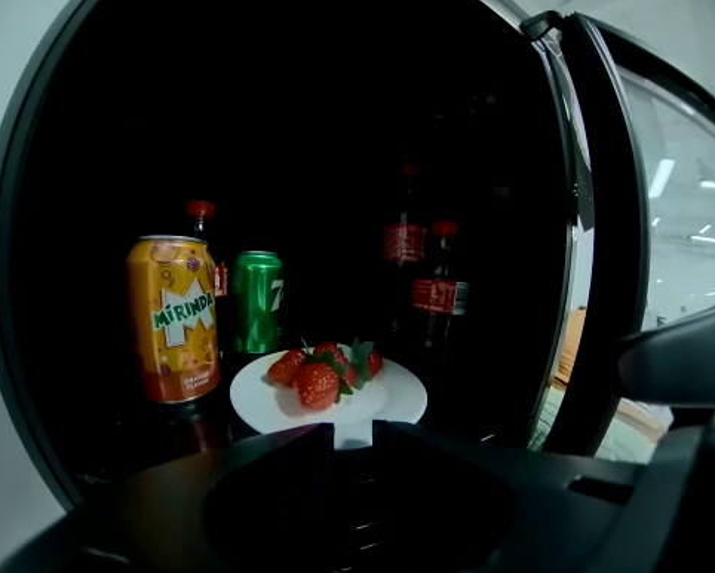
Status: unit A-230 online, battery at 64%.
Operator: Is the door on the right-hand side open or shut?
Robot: Open
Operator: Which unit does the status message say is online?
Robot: A-230
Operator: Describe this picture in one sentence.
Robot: A black gripper reaches into a dark fridge towards a white plate of strawberries, with drink cans on the left and red-labelled bottles behind.
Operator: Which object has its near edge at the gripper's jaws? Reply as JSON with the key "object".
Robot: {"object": "white plate"}
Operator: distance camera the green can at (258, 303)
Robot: 22.4 centimeters
